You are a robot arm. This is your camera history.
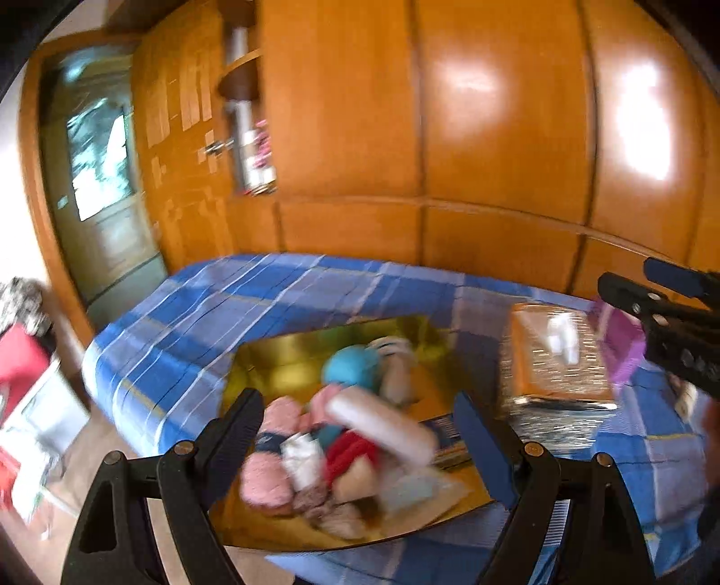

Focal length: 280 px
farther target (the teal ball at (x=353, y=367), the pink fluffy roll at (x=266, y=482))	the teal ball
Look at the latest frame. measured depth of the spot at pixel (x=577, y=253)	47.2 centimetres
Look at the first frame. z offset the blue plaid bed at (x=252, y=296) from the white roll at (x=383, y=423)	35.6 centimetres
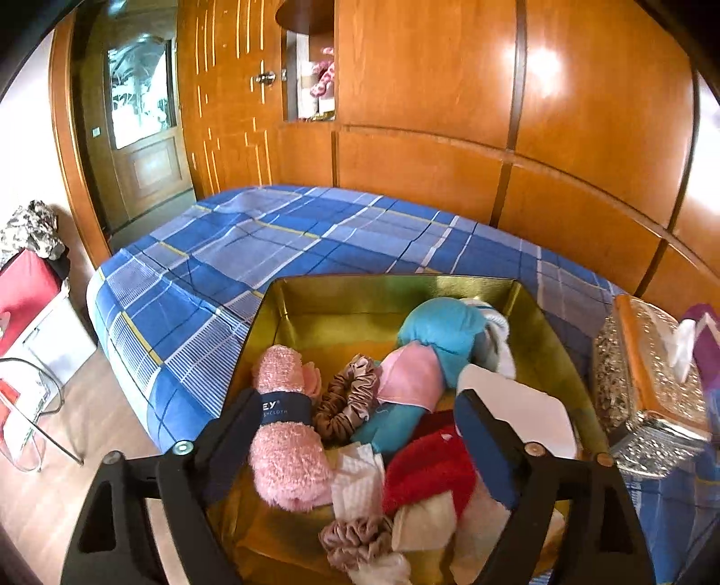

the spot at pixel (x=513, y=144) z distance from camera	38.0 centimetres
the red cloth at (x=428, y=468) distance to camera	13.4 centimetres
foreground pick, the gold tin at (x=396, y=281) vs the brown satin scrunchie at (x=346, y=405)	the brown satin scrunchie
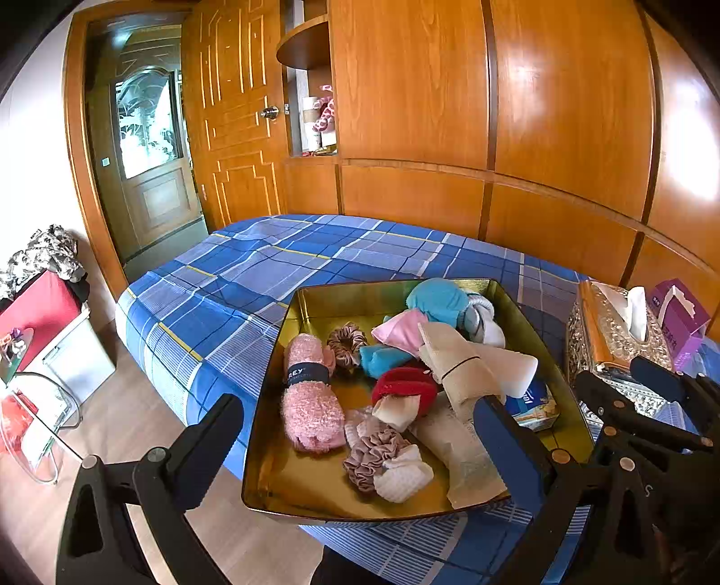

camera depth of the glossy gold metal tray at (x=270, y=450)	21.9 centimetres
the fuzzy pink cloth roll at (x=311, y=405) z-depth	21.9 centimetres
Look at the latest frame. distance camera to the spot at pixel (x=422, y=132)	50.9 centimetres
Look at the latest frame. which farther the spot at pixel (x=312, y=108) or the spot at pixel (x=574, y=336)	the spot at pixel (x=312, y=108)
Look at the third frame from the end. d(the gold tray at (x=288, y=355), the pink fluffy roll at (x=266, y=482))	20.7 centimetres
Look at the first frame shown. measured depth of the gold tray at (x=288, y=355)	39.3 centimetres
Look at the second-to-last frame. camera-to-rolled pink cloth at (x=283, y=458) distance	14.8 centimetres
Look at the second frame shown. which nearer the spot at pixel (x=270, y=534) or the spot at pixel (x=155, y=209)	the spot at pixel (x=270, y=534)
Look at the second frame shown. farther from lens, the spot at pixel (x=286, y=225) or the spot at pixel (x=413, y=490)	the spot at pixel (x=286, y=225)
